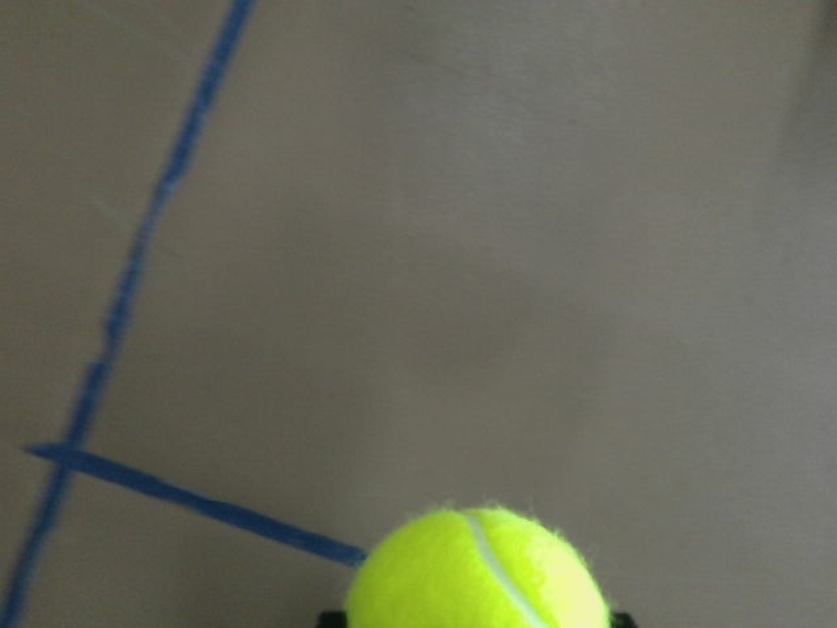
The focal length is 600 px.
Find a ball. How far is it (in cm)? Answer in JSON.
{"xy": [480, 568], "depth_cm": 14.5}
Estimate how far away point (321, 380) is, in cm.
29.7
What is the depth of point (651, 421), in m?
0.307
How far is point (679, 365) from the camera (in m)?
0.309
